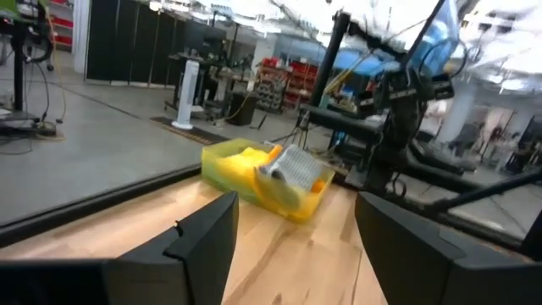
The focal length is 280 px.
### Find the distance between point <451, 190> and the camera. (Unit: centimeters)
67.4 centimeters.

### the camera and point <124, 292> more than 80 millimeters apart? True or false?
False.

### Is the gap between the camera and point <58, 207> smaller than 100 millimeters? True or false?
False.

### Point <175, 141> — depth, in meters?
2.872 meters.

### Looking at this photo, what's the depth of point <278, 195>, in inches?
17.7 inches.

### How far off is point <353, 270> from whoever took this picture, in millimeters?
336 millimeters.

